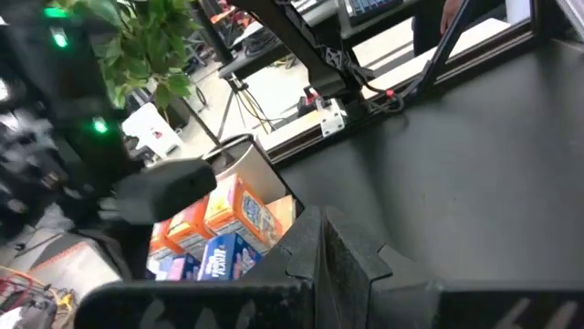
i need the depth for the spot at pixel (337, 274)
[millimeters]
Somewhere near 82 millimeters.
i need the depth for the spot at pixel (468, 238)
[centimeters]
35.0 centimeters or so.
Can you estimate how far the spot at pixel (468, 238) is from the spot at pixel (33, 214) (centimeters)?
Roughly 40.5 centimeters in a straight line.
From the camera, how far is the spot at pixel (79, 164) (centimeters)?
That's 19.5 centimeters.
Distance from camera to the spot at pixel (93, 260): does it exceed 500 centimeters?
No.
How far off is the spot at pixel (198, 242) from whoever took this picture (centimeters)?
Around 39.0 centimeters.
